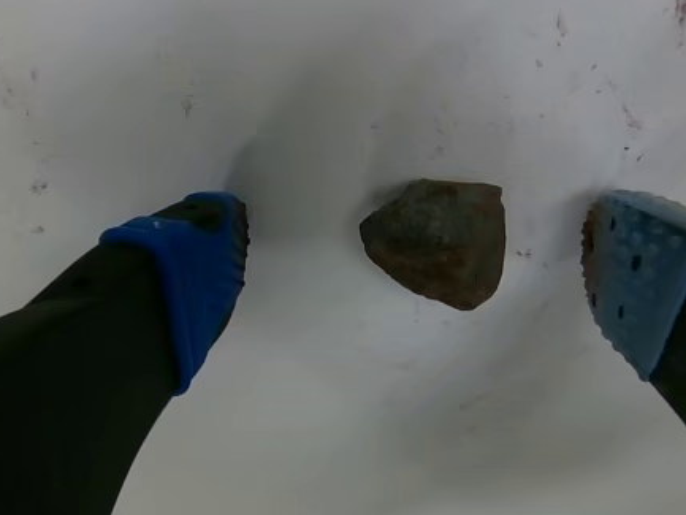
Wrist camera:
**What's farther from the viewpoint: the spot at pixel (225, 370) or the spot at pixel (205, 192)? Answer in a sentence.**
Between the spot at pixel (225, 370) and the spot at pixel (205, 192), the more distant from the lens is the spot at pixel (225, 370).

**What distance is there between the small dark brown lumpy mineral at (436, 243) and the spot at pixel (674, 335) (meters)? Answer in a sentence.**
In the real scene, the small dark brown lumpy mineral at (436, 243) and the spot at pixel (674, 335) are separated by 0.04 meters, point to point.

**The white paper sheet at (327, 22) is how far from the spot at pixel (8, 392) (meters)? Answer in a sentence.**
The white paper sheet at (327, 22) lies at a distance from the spot at pixel (8, 392) of about 0.07 meters.

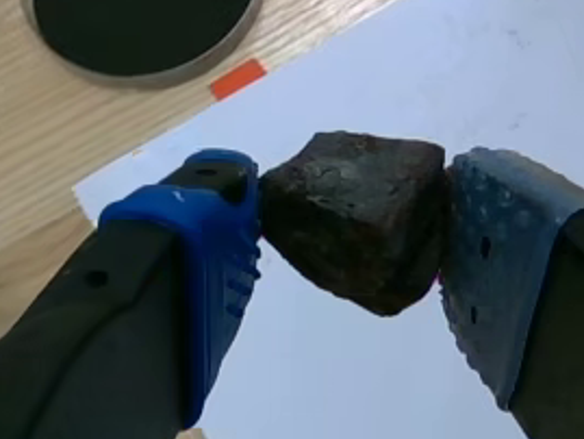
**What's farther from the viewpoint: the dark brown mineral chunk at (357, 211) or the spot at pixel (569, 296)? Answer in a sentence.**
Between the dark brown mineral chunk at (357, 211) and the spot at pixel (569, 296), the more distant from the lens is the dark brown mineral chunk at (357, 211).

**What distance is there between the dark brown mineral chunk at (357, 211) and the spot at pixel (216, 335) (meters)? Answer in a sentence.**
In the real scene, the dark brown mineral chunk at (357, 211) and the spot at pixel (216, 335) are separated by 0.03 meters, point to point.

**The spot at pixel (142, 366) is how far from the spot at pixel (176, 66) (meters)? Answer in a sentence.**
The spot at pixel (142, 366) lies at a distance from the spot at pixel (176, 66) of about 0.20 meters.

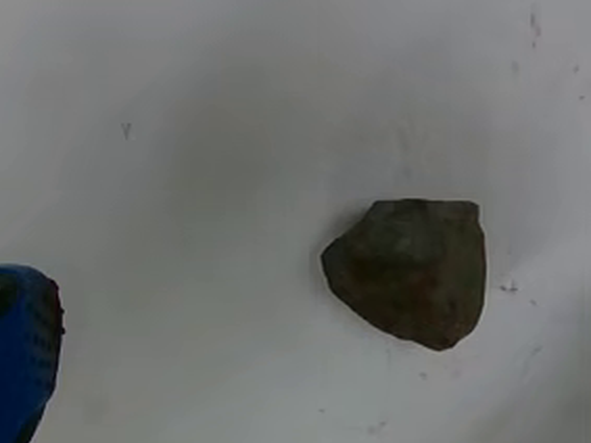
**What's farther from the viewpoint: the spot at pixel (180, 352) or the spot at pixel (389, 47)? Answer in a sentence.**
Between the spot at pixel (180, 352) and the spot at pixel (389, 47), the more distant from the lens is the spot at pixel (180, 352).

**What distance is there between the spot at pixel (237, 97) and the dark mineral at (412, 270) (meters)? Answer in a sentence.**
In the real scene, the spot at pixel (237, 97) and the dark mineral at (412, 270) are separated by 0.04 meters, point to point.

**The spot at pixel (205, 170) is how far from the spot at pixel (389, 47) (meters)? Answer in a sentence.**
The spot at pixel (205, 170) lies at a distance from the spot at pixel (389, 47) of about 0.03 meters.

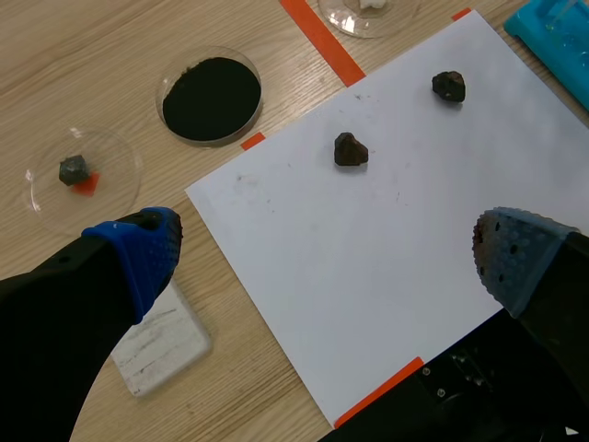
**What distance is there between the petri dish at (75, 169) and the white paper sheet at (304, 305) (meters)? Answer in a sentence.**
In the real scene, the petri dish at (75, 169) and the white paper sheet at (304, 305) are separated by 0.20 meters, point to point.

**The spot at pixel (45, 121) is how far from the spot at pixel (269, 140) (meters)? Answer in a sentence.**
The spot at pixel (45, 121) lies at a distance from the spot at pixel (269, 140) of about 0.20 meters.

